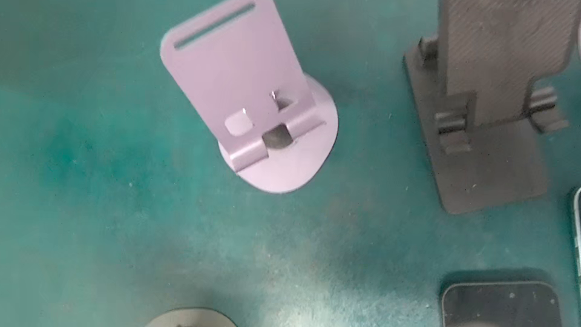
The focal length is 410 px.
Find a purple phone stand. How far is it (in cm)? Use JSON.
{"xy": [267, 111], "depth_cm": 22.9}
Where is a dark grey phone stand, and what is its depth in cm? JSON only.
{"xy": [509, 5], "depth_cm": 18.0}
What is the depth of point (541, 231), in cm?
26.2
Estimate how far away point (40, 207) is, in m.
0.30
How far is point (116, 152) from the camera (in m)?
0.30
